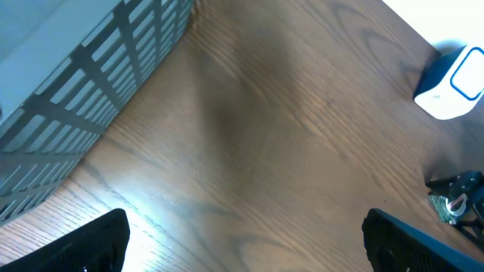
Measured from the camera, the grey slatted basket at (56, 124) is 18.4cm away.
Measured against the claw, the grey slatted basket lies left.
